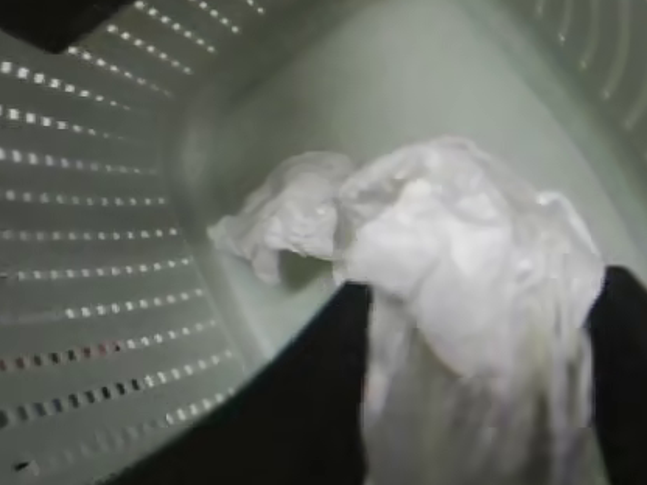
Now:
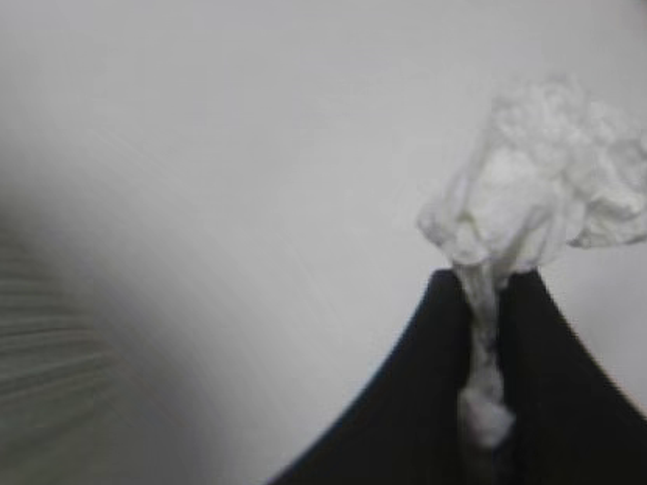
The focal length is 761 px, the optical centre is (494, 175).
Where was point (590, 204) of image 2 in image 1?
moved
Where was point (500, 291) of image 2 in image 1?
on the gripper
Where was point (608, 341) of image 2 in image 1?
out of view
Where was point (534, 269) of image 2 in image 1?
on the gripper
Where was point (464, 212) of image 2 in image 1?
moved
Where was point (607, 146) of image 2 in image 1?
moved
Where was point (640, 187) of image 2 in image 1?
moved
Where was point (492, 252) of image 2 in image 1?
moved
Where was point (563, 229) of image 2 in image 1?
moved
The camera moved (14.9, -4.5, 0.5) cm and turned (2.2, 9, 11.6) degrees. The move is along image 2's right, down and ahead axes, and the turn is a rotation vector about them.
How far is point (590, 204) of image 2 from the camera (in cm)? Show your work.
Same point in image 1: it moved, so can't triangulate
Depth ≈ 12.2 cm
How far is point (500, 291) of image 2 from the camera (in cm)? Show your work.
Same point in image 1: it moves with the camera, so can't triangulate
Depth ≈ 11.6 cm
